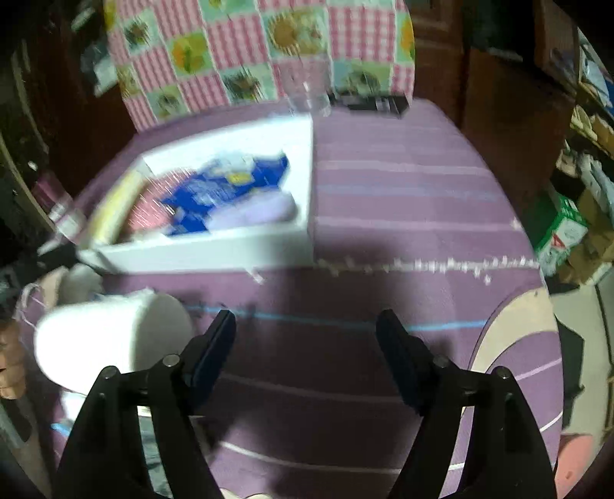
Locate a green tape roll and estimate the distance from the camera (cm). I'd need a view that shows the green tape roll, and this one doesn't.
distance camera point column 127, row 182 The depth is 20.3 centimetres.
